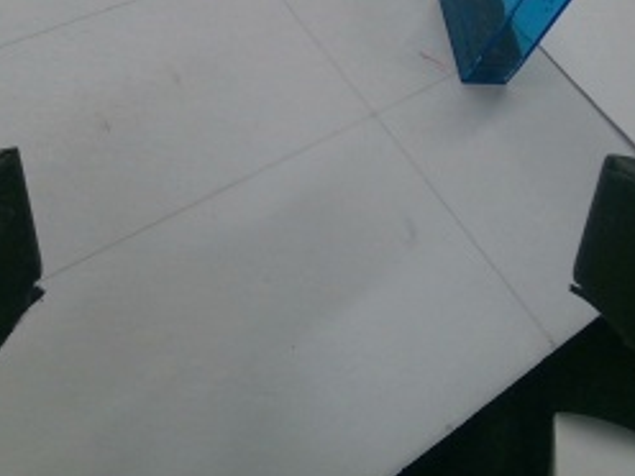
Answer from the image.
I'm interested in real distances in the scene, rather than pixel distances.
Going straight from the spot at pixel [213, 405] to the spot at pixel [531, 380] covers 11 cm.
Relative to the camera, the spot at pixel [531, 380] sits at a depth of 21 cm.
The straight-line distance between the spot at pixel [60, 474] and the spot at pixel [282, 321] is 8 cm.
A straight line from the spot at pixel [144, 190] to the spot at pixel [633, 119] would be 21 cm long.
The nearer to the camera, of the spot at pixel [60, 474] and the spot at pixel [282, 321], is the spot at pixel [60, 474].
The front-to-back separation from the spot at pixel [213, 405] back to the spot at pixel [633, 119] is 8 cm.
